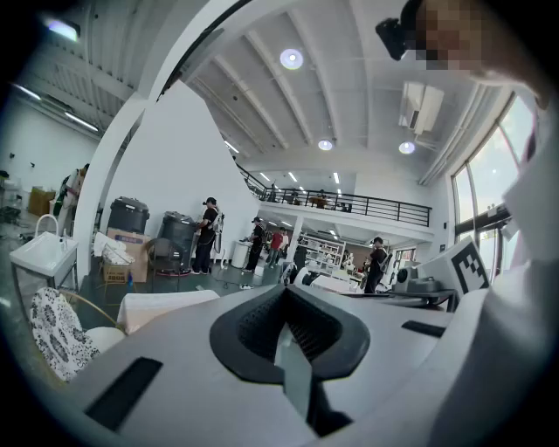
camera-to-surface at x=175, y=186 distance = 2.10 metres.
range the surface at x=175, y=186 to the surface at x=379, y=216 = 6.34 metres.
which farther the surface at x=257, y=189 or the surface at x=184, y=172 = The surface at x=257, y=189.
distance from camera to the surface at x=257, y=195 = 6.76 metres.
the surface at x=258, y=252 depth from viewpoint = 3.64 metres.
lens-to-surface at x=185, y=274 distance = 1.95 metres.
